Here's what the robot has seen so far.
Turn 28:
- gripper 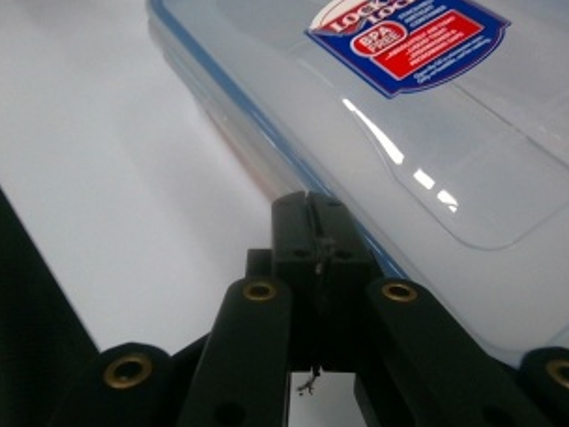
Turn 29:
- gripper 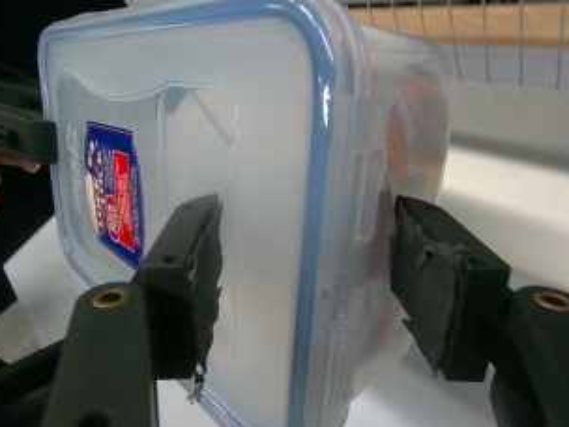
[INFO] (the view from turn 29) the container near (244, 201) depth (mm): 95
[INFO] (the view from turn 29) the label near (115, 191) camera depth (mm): 175
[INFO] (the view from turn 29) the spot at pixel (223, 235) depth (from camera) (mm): 108
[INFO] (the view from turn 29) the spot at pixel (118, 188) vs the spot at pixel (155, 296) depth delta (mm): 103
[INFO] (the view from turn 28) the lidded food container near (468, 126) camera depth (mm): 196
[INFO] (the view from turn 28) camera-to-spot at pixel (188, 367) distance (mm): 63
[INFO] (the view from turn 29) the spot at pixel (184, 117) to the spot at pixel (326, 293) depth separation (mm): 27
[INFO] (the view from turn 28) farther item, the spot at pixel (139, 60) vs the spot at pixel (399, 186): spot at pixel (139, 60)
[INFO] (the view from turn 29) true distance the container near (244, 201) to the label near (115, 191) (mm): 104
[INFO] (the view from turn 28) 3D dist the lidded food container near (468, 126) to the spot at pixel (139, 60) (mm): 189
